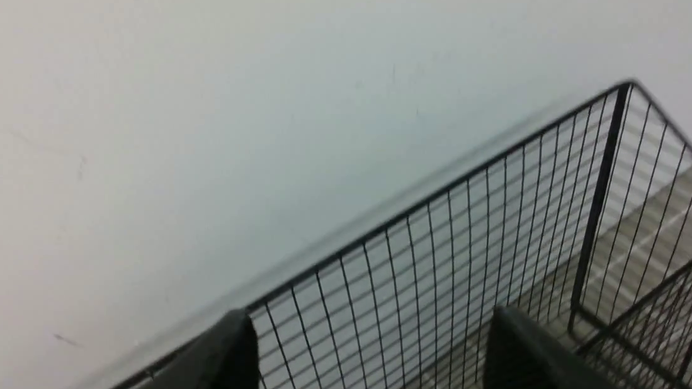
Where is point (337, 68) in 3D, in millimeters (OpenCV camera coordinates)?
(-4, -55, 248)

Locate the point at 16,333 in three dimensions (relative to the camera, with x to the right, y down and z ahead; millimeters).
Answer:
(-130, 55, 228)

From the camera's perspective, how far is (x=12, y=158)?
0.191 meters

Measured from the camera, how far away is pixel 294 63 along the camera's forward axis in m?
0.234

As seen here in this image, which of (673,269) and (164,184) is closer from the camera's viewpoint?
(164,184)

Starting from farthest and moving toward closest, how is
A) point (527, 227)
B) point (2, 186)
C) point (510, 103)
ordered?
point (527, 227) > point (510, 103) > point (2, 186)

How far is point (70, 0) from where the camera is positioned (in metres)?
0.176

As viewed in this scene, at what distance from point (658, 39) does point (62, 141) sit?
38.2 centimetres

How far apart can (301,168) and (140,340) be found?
10.9 centimetres

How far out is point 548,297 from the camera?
1.726ft

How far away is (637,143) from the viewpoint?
0.450 metres

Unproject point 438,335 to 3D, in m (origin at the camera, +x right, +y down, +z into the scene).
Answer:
(0.074, 0.113, 0.451)

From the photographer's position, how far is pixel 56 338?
0.240 m

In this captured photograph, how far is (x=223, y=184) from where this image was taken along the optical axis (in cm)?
24.6

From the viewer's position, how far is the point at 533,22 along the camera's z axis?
0.308 meters

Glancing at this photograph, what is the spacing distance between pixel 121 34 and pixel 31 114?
39mm

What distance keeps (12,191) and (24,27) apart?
5.7 cm

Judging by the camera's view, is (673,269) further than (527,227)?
Yes

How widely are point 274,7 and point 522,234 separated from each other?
0.292 meters

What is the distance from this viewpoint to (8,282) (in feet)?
0.703

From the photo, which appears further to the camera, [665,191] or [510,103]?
[665,191]

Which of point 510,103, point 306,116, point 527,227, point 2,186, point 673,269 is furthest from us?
point 673,269

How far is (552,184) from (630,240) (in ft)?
0.726
